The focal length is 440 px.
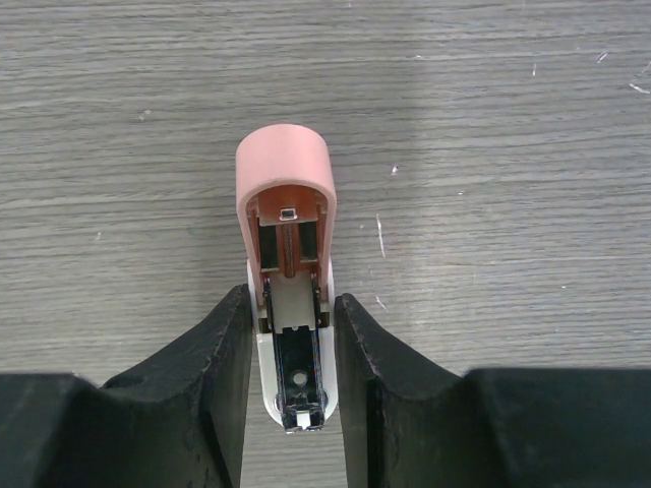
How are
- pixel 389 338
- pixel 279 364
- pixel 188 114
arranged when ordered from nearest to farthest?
pixel 389 338 → pixel 279 364 → pixel 188 114

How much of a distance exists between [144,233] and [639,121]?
190mm

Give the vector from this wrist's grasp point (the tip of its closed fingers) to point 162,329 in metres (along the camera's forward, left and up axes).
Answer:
(0.016, 0.052, -0.013)

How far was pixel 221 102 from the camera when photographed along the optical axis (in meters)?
0.16

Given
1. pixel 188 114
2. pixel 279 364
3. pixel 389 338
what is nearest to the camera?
pixel 389 338

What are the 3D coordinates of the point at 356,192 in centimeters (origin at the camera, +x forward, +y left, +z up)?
(16.5, -1.1, 1.9)

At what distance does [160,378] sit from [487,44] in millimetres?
157

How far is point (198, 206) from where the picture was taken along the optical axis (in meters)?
0.16

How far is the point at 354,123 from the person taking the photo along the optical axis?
16.2 centimetres

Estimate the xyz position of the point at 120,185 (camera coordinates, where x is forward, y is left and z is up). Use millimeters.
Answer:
(158, 75, 21)

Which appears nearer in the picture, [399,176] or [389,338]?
[389,338]

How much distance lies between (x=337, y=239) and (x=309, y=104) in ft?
0.17

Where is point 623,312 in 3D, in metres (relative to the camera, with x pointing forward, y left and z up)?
(0.179, -0.118, -0.027)

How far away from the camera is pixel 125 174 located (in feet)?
0.52

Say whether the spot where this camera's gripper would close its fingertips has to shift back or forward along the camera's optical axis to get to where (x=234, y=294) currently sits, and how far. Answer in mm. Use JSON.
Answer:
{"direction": "back", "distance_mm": 18}

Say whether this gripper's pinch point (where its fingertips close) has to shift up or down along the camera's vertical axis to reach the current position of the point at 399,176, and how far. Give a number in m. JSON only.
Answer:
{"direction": "up", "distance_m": 0.045}

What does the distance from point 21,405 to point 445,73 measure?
16.5cm

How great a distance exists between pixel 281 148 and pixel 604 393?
0.238 feet

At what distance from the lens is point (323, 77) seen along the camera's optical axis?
0.16 meters

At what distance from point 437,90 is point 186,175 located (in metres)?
0.10

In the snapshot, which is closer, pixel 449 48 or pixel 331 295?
pixel 331 295

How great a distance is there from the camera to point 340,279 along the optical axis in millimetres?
168

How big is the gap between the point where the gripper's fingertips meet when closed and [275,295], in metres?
0.03

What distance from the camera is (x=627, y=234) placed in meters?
0.18

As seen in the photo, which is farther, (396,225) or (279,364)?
(396,225)

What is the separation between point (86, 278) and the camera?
0.526 ft

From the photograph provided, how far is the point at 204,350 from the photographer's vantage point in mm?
90
